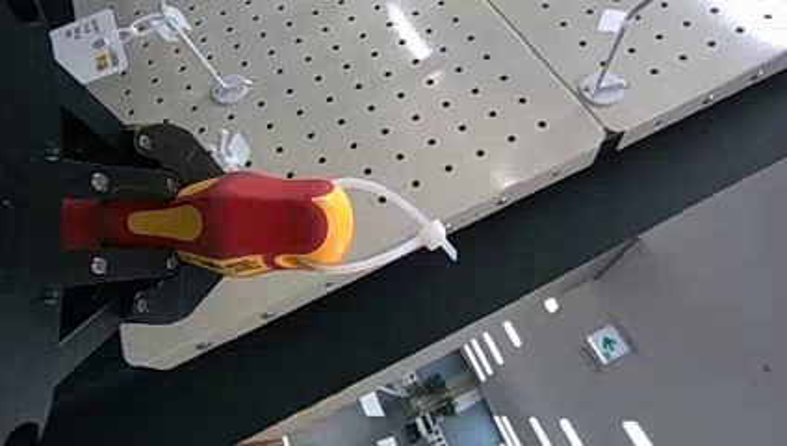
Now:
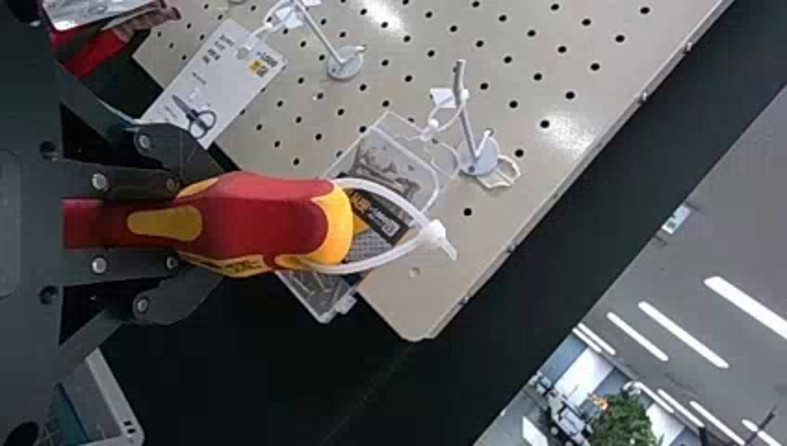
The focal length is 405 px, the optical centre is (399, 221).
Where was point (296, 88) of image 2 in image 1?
[180, 92]
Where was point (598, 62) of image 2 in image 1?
[421, 180]
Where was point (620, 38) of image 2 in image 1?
[452, 167]
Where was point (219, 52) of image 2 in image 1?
[82, 34]
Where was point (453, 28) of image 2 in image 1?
[331, 99]
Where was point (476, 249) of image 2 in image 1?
[231, 303]
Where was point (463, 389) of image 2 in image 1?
[167, 430]
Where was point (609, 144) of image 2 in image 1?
[409, 257]
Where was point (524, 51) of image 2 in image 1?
[370, 143]
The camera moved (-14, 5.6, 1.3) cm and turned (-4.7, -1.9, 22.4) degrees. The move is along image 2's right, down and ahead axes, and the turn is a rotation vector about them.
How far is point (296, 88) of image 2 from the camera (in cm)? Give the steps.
Match in image 1: (180, 92)
Lens distortion: small
Without the rotation = (180, 92) rotated by (4.7, 1.9, -22.4) degrees = (154, 150)
Disparity in x = 154 - 296 = -142 px
Pixels from centre = 154 - 399 = -245 px
Depth = (focal length * move right - pixels from centre * move ahead) / disparity = (405 * (-14) - (-245) * 1.3) / (-142) = (-5670 - (-318.5)) / (-142) = -5351.5 / (-142) = 37.7 cm
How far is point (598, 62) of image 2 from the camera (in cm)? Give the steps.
Match in image 1: (421, 180)
Lens distortion: small
Without the rotation = (421, 180) rotated by (4.7, 1.9, -22.4) degrees = (410, 139)
Disparity in x = 410 - 598 = -188 px
Pixels from centre = 410 - 399 = 11 px
Depth = (focal length * move right - pixels from centre * move ahead) / disparity = (405 * (-14) - 11 * 1.3) / (-188) = (-5670 - 14.3) / (-188) = -5684.3 / (-188) = 30.2 cm
